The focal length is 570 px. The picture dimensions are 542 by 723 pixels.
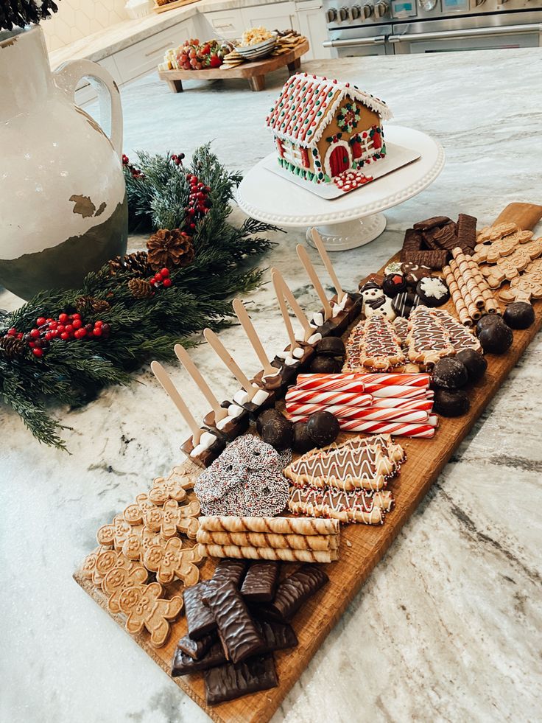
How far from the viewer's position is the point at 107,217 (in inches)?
45.8

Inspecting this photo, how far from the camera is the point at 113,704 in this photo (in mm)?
639

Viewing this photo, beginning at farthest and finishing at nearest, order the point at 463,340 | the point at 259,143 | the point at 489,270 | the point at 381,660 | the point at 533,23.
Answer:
the point at 533,23
the point at 259,143
the point at 489,270
the point at 463,340
the point at 381,660

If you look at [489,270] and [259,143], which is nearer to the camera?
[489,270]

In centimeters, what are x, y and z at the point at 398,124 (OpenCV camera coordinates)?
(39, -72, 175)

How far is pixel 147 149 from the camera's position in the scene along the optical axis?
2029mm

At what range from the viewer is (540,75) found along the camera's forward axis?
1.79 meters

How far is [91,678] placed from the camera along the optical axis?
0.67 m

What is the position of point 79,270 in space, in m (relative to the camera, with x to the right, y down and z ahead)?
(-0.39, -0.19, 1.17)

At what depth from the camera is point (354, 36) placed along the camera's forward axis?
3.32 m

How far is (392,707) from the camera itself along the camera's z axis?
1.87 feet

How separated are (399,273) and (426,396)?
35 centimetres

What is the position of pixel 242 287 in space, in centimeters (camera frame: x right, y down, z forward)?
(-6, -16, 123)

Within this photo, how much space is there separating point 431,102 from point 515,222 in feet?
2.85

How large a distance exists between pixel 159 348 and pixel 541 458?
67 centimetres

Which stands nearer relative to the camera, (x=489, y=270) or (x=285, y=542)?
(x=285, y=542)

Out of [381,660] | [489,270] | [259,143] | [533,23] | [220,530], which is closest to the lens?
[381,660]

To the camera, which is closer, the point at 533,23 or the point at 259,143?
the point at 259,143

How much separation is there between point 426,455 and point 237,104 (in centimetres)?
187

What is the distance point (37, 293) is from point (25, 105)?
13.7 inches

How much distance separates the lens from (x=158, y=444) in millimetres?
964

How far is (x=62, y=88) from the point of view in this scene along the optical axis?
1.12 m

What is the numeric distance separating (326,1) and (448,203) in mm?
2558
